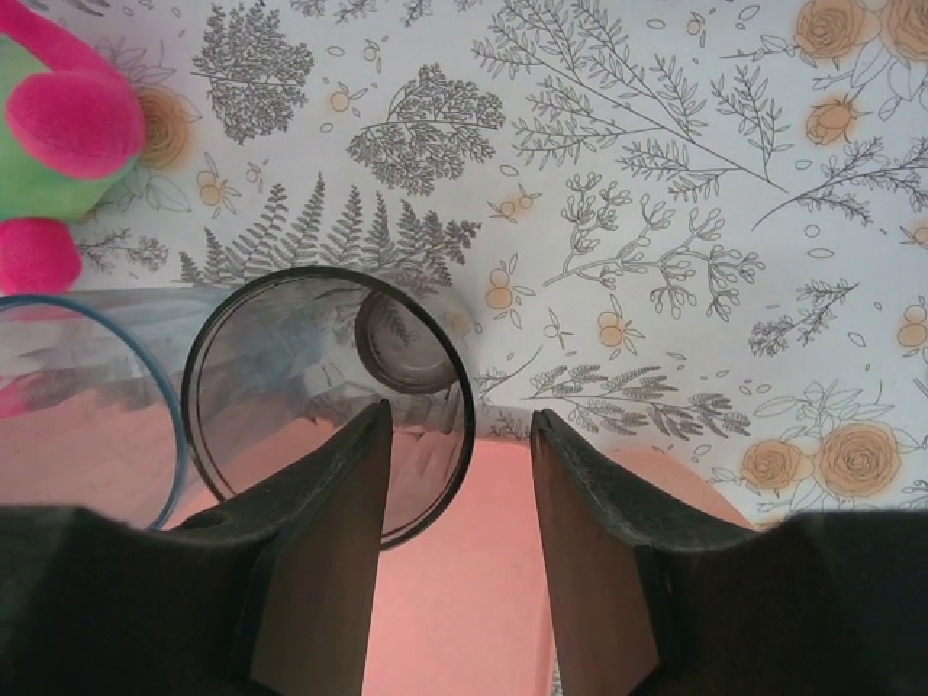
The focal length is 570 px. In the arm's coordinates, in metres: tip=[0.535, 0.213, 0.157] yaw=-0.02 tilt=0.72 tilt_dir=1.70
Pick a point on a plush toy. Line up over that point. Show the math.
Plush toy: at (73, 122)
Spot straight below the gripper: (499, 340)
Gap right in the image ~ -0.163 m
Gap up in the image ~ 0.093 m
Image right, in the arm's axes = (cos(yaw), sin(yaw)) = (cos(-0.02), sin(-0.02)) = (1.000, -0.020)
Image up, in the arm's axes = (-sin(yaw), cos(yaw)) = (0.020, 1.000)
Move = gap right * image right + gap up * image up = -0.163 * (1.000, -0.020) + 0.093 * (0.020, 1.000) = (-0.161, 0.096) m
Target = tip + move = (0.535, 0.213) + (-0.161, 0.096) = (0.374, 0.309) m
Length of the move = sqrt((-0.161)**2 + 0.096**2) = 0.187 m
Lined up to begin with (within 0.02 m)? 0.187 >= 0.02, so no
